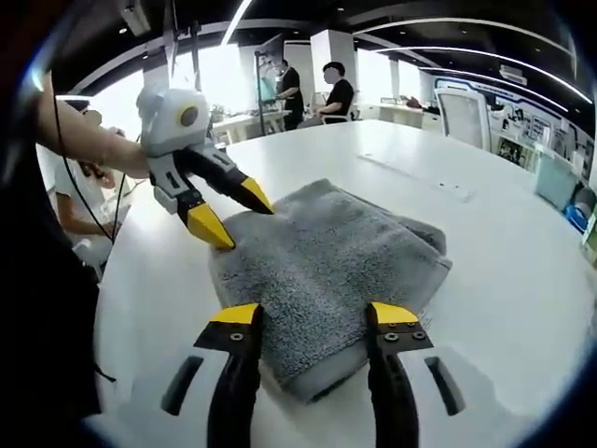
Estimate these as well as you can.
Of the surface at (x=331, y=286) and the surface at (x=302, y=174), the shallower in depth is the surface at (x=331, y=286).
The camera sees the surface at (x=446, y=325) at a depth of 11.2 centimetres.
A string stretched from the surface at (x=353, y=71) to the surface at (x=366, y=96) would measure 92.8 centimetres.
